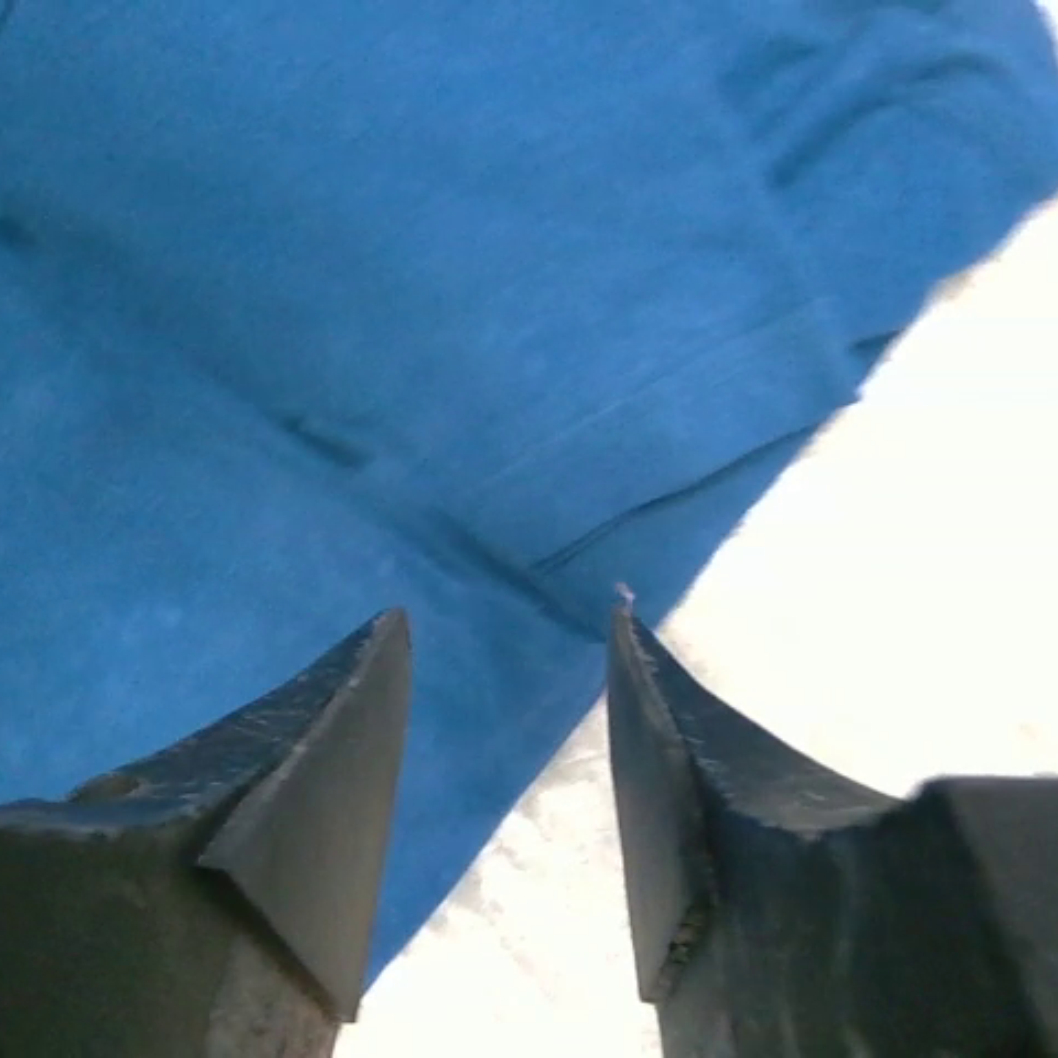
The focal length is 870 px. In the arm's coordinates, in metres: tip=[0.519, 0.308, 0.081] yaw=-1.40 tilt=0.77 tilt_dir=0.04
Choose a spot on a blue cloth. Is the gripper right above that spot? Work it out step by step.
Blue cloth: pixel (245, 325)
Going straight down, the gripper lands at: (486, 578)
Offset right in the image ≈ -0.053 m
Offset up in the image ≈ 0.057 m
Image right, in the arm's axes = (cos(yaw), sin(yaw)) = (cos(-1.40), sin(-1.40)) = (0.170, -0.985)
Image up, in the arm's axes = (-sin(yaw), cos(yaw)) = (0.985, 0.170)
Move = offset right * image right + offset up * image up = -0.053 * (0.170, -0.985) + 0.057 * (0.985, 0.170) = (0.047, 0.062) m
Target = tip + move = (0.519, 0.308) + (0.047, 0.062) = (0.566, 0.370) m
Length of the move = sqrt(0.047^2 + 0.062^2) = 0.078 m
Lined up (within 0.02 m)? 0.078 >= 0.02, so no
